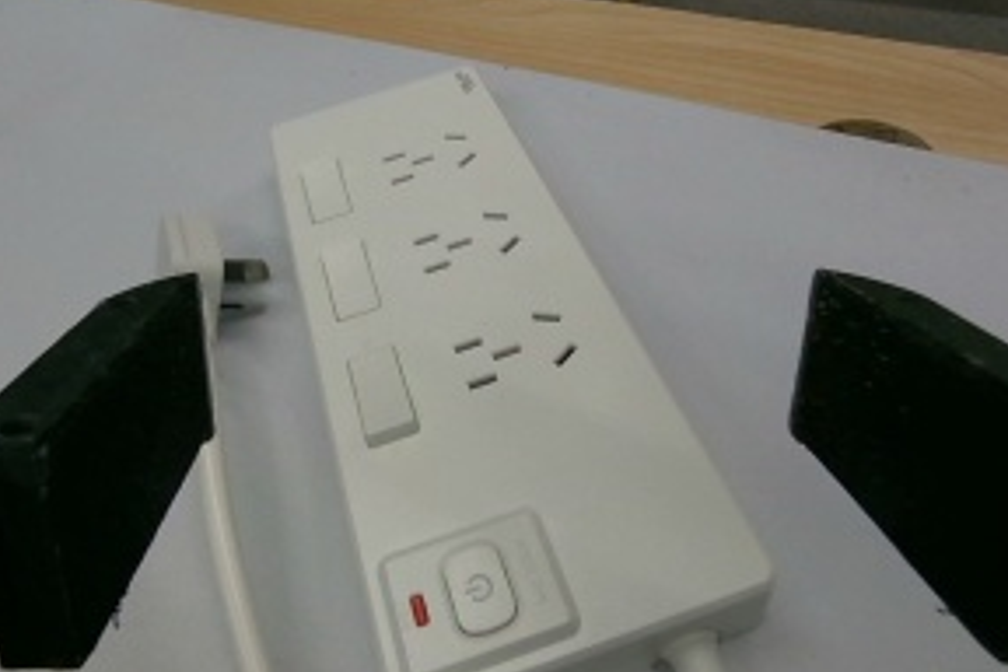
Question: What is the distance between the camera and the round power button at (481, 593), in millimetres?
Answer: 164 millimetres.

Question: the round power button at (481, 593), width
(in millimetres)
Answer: 13 millimetres.

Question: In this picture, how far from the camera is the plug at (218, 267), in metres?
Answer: 0.240 metres.

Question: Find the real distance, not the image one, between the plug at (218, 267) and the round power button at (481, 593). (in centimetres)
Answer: 13.0 centimetres.

